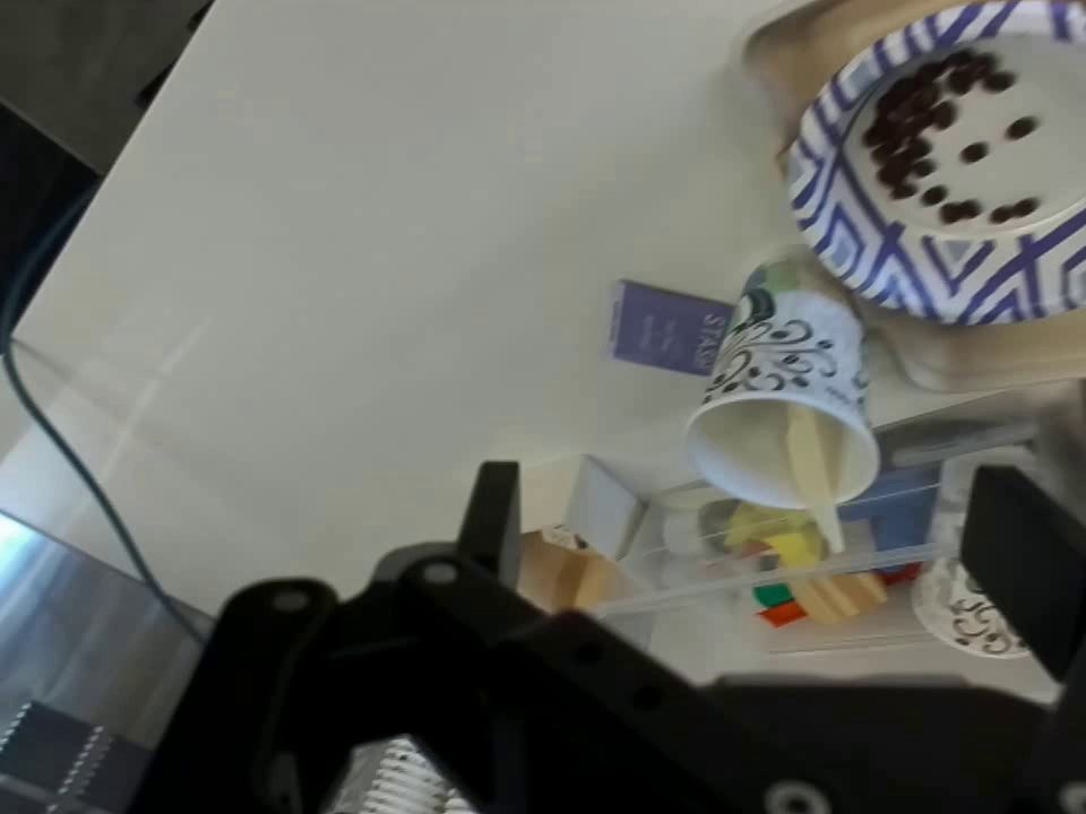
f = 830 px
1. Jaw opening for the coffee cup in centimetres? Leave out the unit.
7.9
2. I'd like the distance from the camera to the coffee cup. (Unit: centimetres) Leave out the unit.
36.8
